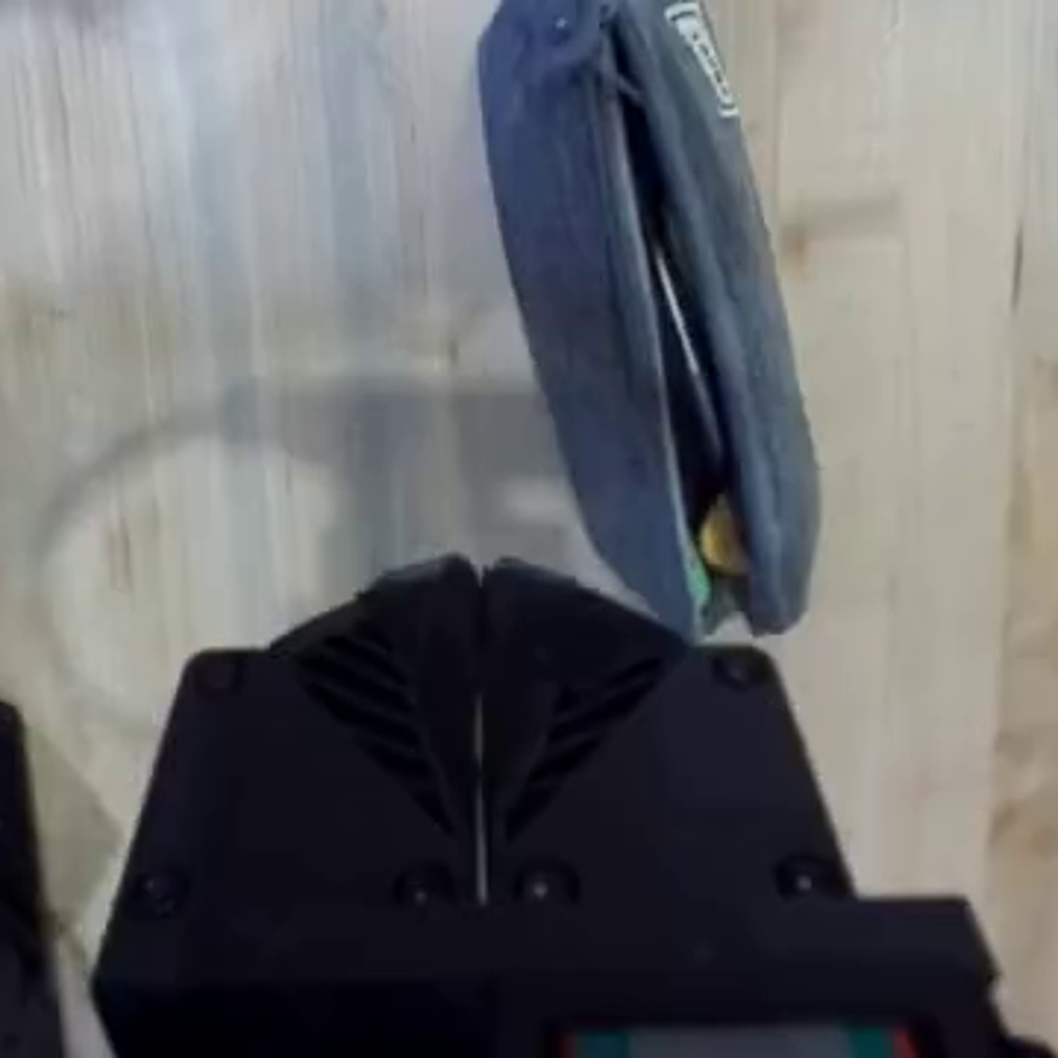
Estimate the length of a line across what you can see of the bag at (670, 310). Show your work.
Actual span ≈ 8.2 cm
Edges: (528, 340), (776, 288)
Span in the image = sqrt((776 - 528)^2 + (340 - 288)^2) = 253 px
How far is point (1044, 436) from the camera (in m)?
0.409
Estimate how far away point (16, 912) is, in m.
0.406
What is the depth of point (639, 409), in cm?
31.6
